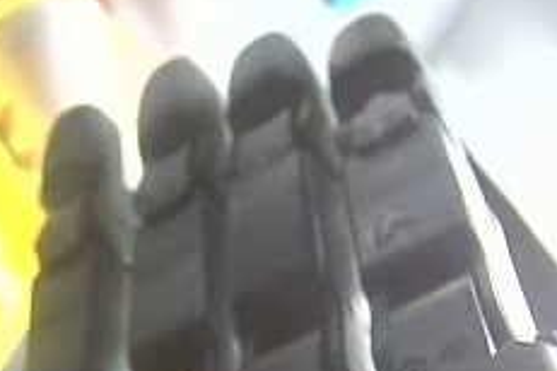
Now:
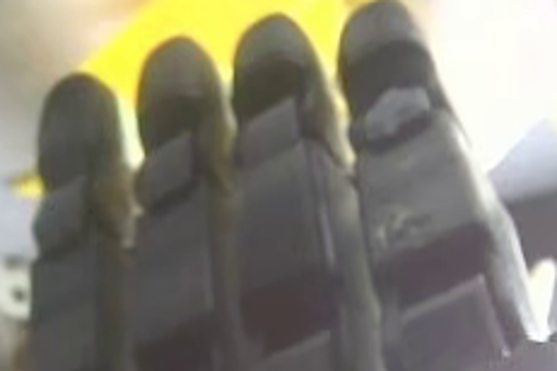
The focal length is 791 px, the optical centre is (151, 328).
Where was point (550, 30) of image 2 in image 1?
[162, 48]
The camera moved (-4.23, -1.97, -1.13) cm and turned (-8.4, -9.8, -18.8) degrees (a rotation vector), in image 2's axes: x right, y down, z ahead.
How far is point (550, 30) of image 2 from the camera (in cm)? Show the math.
Match in image 1: (162, 48)
Lens distortion: small
Without the rotation = (162, 48) rotated by (8.4, 9.8, 18.8) degrees = (421, -55)
Shift in x = 421 - 550 = -129 px
Pixels from centre = 421 - 151 = 270 px
Depth = (focal length * move right - pixels from centre * move ahead) / shift = (791 * (-4.23) - 270 * (-1.13)) / (-129) = (-3345.93 - (-305.1)) / (-129) = -3040.83 / (-129) = 23.6 cm
